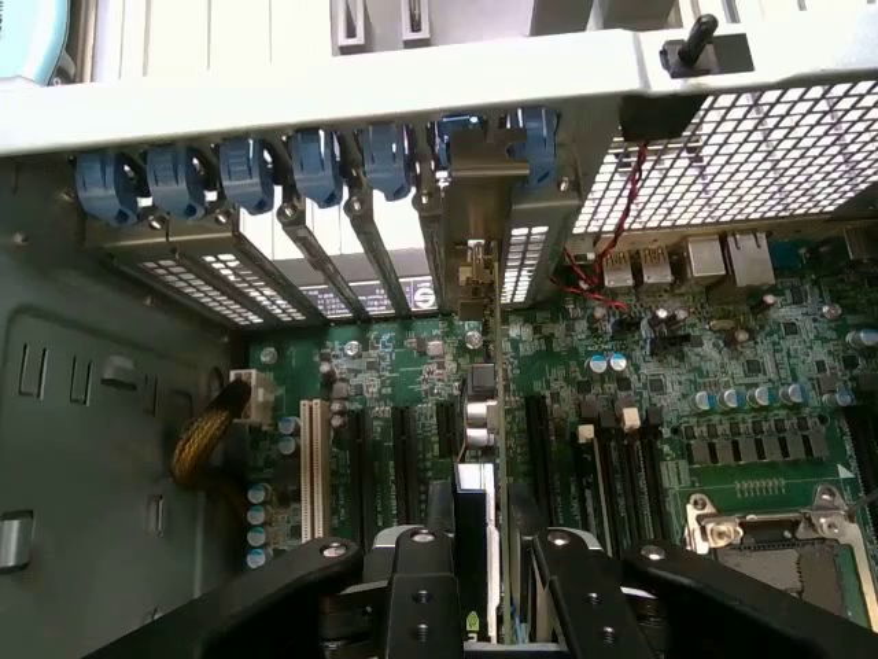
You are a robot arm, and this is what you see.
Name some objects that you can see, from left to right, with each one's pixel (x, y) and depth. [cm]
blue plastic latch: [104, 188]; 14.8 cm
blue plastic latch: [176, 187]; 14.8 cm
blue plastic latch: [244, 173]; 14.7 cm
light blue plastic object: [255, 515]; 23.9 cm
light blue plastic object: [257, 558]; 23.5 cm
light blue plastic object: [257, 537]; 23.7 cm
light blue plastic object: [258, 493]; 24.3 cm
light blue plastic object: [287, 445]; 24.7 cm
light blue plastic object: [288, 424]; 25.0 cm
blue plastic latch: [317, 176]; 14.8 cm
blue plastic latch: [387, 168]; 14.7 cm
green motherboard: [414, 365]; 25.9 cm
blue plastic latch: [447, 125]; 14.4 cm
blue plastic latch: [539, 124]; 14.3 cm
red wire: [634, 177]; 15.8 cm

